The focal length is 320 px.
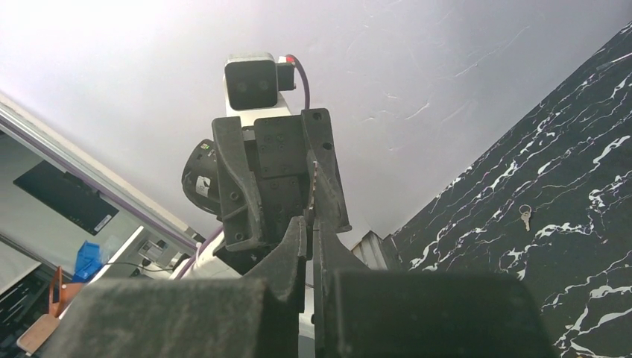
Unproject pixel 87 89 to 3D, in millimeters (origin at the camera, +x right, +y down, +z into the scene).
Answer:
(-458, -185, 640)

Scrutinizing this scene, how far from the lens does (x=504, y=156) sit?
1.951 feet

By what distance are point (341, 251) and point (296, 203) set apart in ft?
0.49

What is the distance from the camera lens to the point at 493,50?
64.0cm

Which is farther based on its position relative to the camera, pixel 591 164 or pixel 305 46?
pixel 305 46

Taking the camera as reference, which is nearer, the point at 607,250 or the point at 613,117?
the point at 607,250

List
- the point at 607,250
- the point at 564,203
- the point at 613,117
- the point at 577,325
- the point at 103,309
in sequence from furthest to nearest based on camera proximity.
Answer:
the point at 613,117 > the point at 564,203 > the point at 607,250 > the point at 577,325 > the point at 103,309

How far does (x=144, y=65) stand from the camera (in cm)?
62.6

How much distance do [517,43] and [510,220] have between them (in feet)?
1.24

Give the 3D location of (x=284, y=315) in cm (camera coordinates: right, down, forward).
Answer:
(-0.5, 1.9, 4.7)

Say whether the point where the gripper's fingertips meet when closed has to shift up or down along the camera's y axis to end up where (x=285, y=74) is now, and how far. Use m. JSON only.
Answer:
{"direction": "up", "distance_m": 0.110}

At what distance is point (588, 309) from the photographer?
33.7cm

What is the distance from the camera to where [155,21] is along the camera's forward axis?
0.60m

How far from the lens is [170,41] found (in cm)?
61.2

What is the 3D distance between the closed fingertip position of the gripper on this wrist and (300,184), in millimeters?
104

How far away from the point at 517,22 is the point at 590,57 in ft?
0.48

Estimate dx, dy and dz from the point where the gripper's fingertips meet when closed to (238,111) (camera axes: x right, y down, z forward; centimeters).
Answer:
(-6.5, -8.0, 12.8)

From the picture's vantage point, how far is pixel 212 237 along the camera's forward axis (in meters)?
0.47

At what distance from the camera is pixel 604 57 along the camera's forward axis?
56.6cm

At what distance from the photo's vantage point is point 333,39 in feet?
2.05

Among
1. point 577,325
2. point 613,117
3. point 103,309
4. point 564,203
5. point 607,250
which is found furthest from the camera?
point 613,117

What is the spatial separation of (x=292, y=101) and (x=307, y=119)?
42.9 cm

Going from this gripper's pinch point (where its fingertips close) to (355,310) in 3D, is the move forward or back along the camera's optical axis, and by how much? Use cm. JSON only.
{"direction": "back", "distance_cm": 11.3}

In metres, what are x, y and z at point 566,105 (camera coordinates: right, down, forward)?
(0.435, -0.134, 0.558)

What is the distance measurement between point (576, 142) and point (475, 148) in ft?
0.66

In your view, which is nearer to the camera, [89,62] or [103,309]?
[103,309]

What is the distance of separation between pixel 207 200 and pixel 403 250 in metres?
0.44
